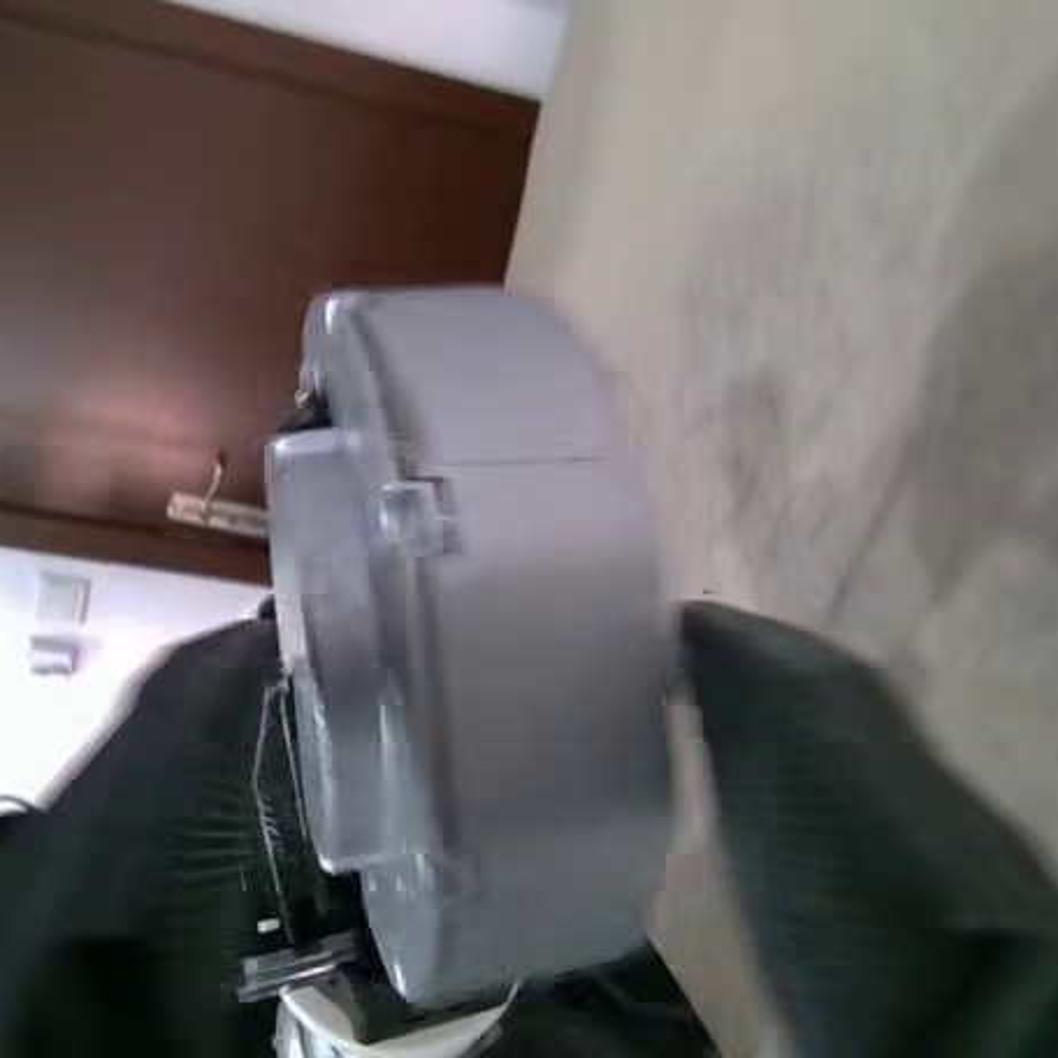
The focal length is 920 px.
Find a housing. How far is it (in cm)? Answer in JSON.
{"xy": [479, 650], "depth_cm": 9.1}
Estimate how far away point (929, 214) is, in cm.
24.2
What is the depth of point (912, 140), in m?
0.252
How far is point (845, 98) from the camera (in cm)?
28.7
